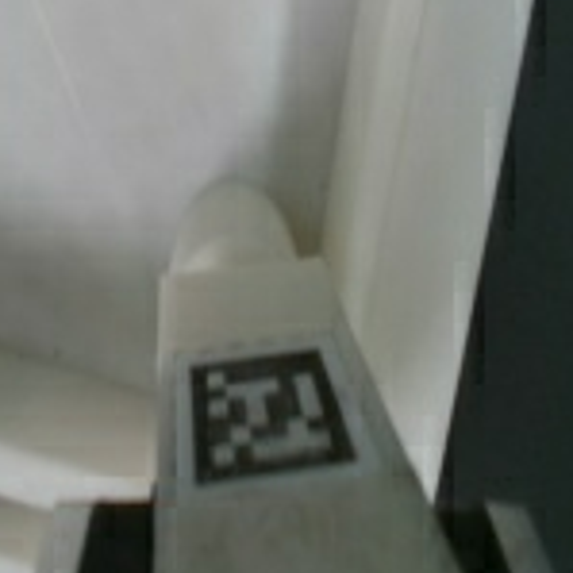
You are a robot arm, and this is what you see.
is the camera less than 300 mm away from the panel seen at column 40, row 109
(yes/no) -> Yes
How far off is the spot at column 428, row 444 from whoever took this picture? -> 135 mm
Is the spot at column 78, row 244 nearer the camera than the spot at column 463, row 90, or is it the reverse? -> The spot at column 463, row 90
Estimate the true distance between the spot at column 359, row 336 and the panel seen at column 40, row 109. -> 78 mm
Depth estimate for the spot at column 359, row 336, please. -> 129 mm
